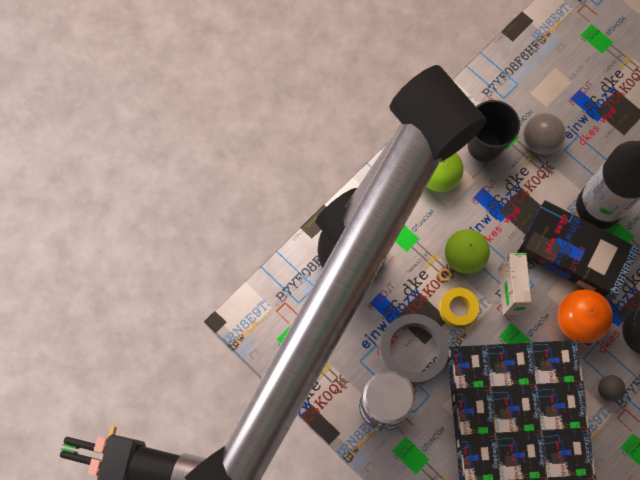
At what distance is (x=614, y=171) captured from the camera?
57.40 inches

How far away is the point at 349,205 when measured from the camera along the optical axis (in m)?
1.44

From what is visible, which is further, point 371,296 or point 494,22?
point 494,22

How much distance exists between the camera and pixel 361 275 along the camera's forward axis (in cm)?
127.4

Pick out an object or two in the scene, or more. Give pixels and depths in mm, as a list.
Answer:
- can (386, 401): 1441 mm

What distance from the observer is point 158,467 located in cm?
135.3

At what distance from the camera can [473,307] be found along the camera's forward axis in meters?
1.57

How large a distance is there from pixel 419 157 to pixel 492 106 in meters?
0.40

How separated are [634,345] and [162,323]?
4.058ft

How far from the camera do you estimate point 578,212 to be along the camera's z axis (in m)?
1.64

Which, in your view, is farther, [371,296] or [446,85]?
[371,296]

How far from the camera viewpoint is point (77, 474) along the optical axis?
234.8cm

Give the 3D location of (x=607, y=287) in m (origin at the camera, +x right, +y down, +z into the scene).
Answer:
(0.440, 0.073, 1.567)

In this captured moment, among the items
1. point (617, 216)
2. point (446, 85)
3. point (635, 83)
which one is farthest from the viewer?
point (635, 83)

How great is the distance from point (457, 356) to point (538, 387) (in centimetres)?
12.6

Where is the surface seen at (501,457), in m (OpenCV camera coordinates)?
(0.262, 0.314, 1.478)

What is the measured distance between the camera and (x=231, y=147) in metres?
2.58

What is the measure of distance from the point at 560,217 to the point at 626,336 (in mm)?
208
